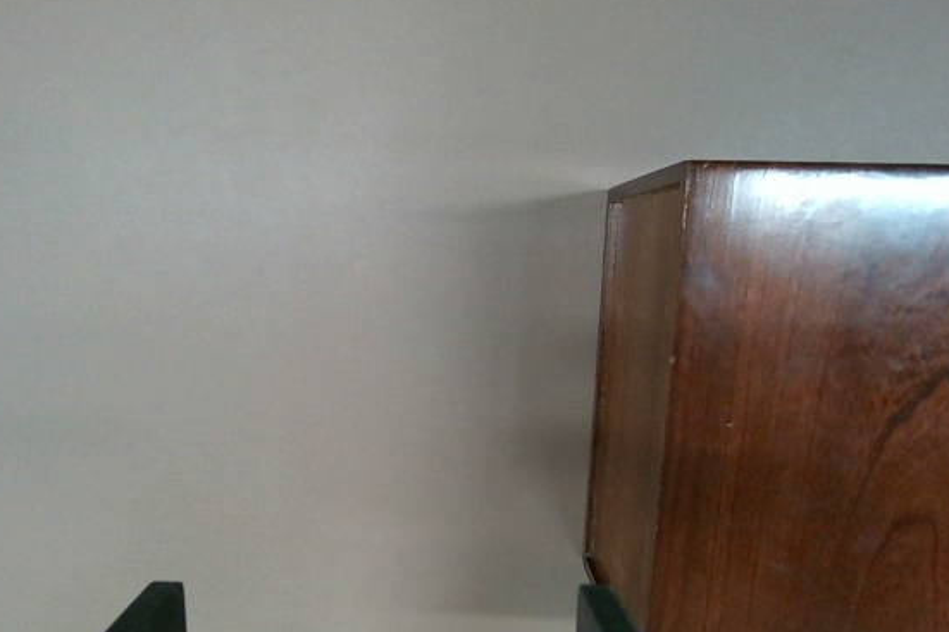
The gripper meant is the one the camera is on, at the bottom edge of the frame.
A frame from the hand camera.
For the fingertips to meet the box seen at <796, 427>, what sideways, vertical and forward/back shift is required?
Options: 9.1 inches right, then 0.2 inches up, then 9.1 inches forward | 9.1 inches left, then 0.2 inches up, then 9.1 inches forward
9.1 inches right, then 0.2 inches up, then 9.1 inches forward
